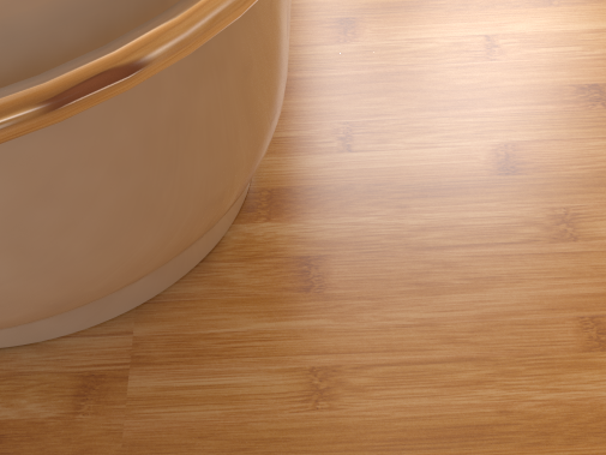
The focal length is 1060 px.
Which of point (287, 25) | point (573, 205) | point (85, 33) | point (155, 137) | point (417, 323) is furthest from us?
point (573, 205)

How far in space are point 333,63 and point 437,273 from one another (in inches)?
18.1

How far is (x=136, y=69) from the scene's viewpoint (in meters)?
0.87

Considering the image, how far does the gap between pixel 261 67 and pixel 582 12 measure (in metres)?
0.83

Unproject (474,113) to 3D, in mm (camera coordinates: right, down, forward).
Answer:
(264, -175, 1638)

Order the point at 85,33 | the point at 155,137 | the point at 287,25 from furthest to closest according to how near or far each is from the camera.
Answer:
1. the point at 287,25
2. the point at 155,137
3. the point at 85,33

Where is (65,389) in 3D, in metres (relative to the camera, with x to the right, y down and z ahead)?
(-0.30, 0.20, 1.34)

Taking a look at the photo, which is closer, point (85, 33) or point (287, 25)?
point (85, 33)

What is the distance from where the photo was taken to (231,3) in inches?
36.2

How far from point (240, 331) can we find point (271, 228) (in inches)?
7.1

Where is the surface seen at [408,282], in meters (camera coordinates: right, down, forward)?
(0.14, 0.07, 1.43)

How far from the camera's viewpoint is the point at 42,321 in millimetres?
1356

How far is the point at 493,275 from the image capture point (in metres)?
1.43

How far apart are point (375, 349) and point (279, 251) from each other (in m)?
0.21

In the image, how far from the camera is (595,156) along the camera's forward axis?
157cm

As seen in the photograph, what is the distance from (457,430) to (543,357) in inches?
6.1

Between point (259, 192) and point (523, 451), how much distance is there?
1.78ft

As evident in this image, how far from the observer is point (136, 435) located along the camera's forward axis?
4.23 ft

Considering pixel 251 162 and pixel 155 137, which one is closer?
pixel 155 137

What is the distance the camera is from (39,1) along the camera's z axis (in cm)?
86

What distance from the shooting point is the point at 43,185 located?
3.29 ft

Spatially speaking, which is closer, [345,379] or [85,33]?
[85,33]

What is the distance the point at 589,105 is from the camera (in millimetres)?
1639
